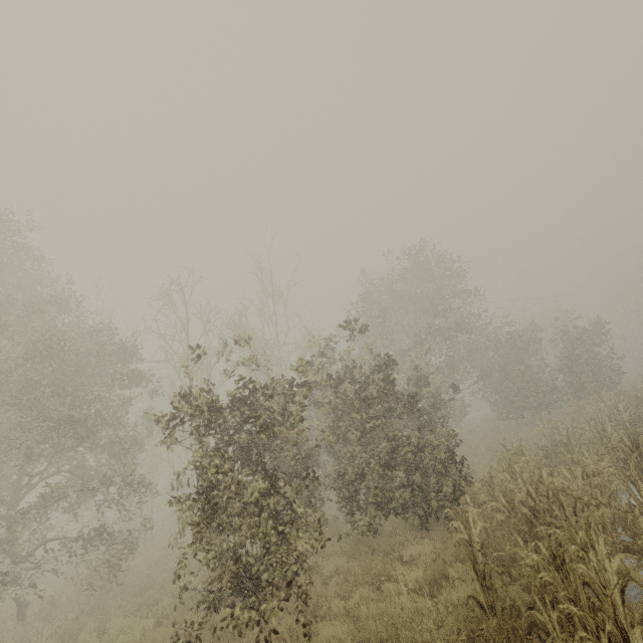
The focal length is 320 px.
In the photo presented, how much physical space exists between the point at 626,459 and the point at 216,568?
32.8ft

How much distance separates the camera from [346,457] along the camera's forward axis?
32.6 feet

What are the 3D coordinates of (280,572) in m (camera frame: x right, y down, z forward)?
(-0.68, 4.18, 5.36)

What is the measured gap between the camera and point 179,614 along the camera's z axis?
25.6 ft

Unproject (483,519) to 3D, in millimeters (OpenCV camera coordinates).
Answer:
(3620, 4426, 7172)

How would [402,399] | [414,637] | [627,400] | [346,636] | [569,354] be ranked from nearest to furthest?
[414,637] → [346,636] → [402,399] → [627,400] → [569,354]

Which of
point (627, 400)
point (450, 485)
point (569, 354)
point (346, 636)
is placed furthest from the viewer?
point (569, 354)

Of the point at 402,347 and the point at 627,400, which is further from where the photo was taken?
the point at 402,347

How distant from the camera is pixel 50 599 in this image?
467 inches

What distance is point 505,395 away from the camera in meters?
22.7

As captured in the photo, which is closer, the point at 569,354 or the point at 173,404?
the point at 173,404

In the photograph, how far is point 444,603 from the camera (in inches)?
229

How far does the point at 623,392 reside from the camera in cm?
1485

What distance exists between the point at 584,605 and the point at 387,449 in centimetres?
467

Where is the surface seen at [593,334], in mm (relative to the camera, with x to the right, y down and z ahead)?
(17276, 798, 20438)

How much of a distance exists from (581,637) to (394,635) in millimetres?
2627

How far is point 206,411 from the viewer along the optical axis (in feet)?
18.4

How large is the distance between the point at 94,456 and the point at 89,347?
4.18 meters

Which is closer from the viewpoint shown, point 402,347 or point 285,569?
point 285,569

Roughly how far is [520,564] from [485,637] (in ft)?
4.09

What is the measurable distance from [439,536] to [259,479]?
17.7ft

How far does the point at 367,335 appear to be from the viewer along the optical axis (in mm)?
22219

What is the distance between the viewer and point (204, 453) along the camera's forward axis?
6273mm
